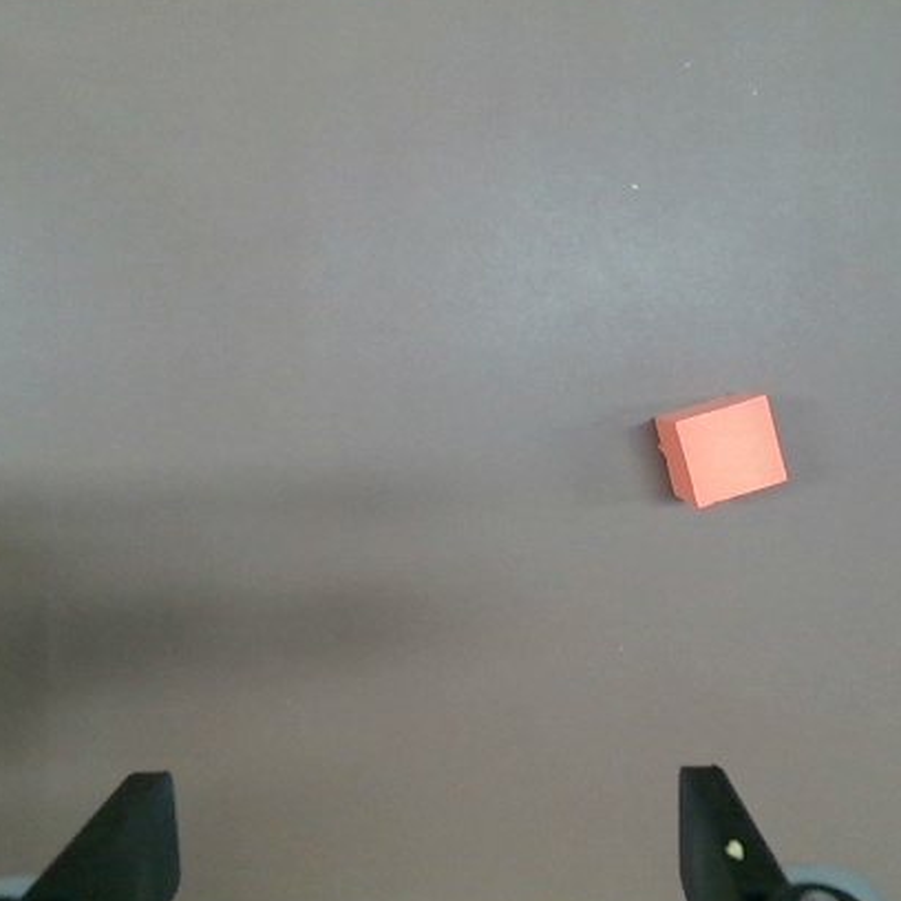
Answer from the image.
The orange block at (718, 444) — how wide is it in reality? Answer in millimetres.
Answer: ~71 mm
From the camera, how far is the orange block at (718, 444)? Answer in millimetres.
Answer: ~547 mm
